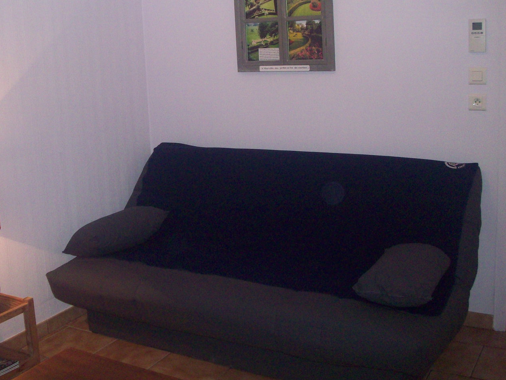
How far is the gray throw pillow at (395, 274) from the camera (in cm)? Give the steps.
Edge pixels: (352, 288), (449, 259)
Physical size ≈ 42.6 cm
Size in the image = √((449 − 352)² + (288 − 259)²) = 101 px
Focal length ≈ 690 px
Depth = focal length × physical size ÷ size in the image = 690 × 42.6 ÷ 101 = 291.0 cm
